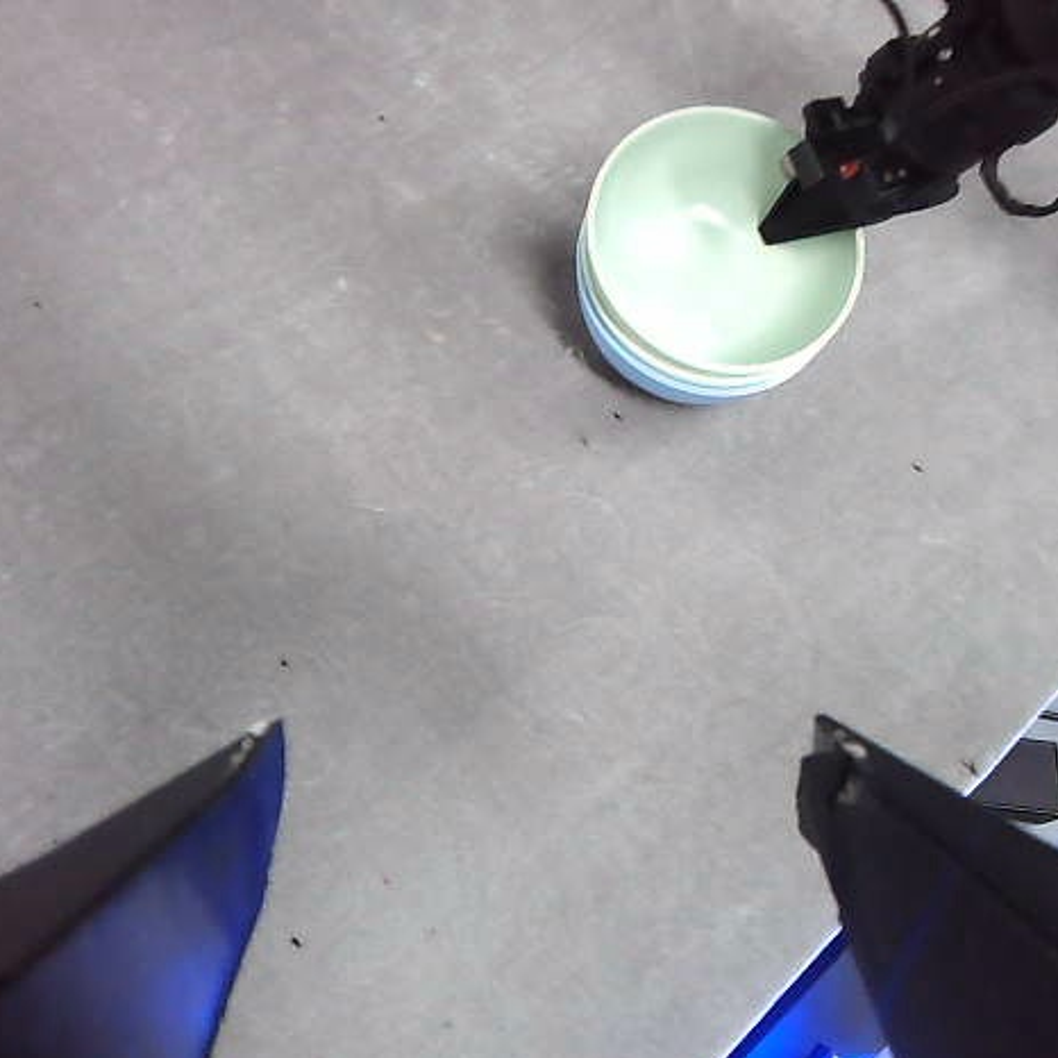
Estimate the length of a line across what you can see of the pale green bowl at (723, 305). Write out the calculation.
Real span ≈ 14.7 cm
Opposite edges: (641, 130), (797, 369)
Span in pixels = √((797 - 641)² + (369 - 130)²) = 285 px
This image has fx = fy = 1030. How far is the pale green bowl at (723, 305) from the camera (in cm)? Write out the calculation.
Depth = focal length · real span / span in pixels = 1030 · 14.7 / 285 = 53.1 cm
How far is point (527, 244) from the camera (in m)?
0.60
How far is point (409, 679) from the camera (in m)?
0.49
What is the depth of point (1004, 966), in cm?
8.7
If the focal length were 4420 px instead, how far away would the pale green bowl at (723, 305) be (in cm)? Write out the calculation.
Depth = focal length · real span / span in pixels = 4420 · 14.7 / 285 = 228.0 cm
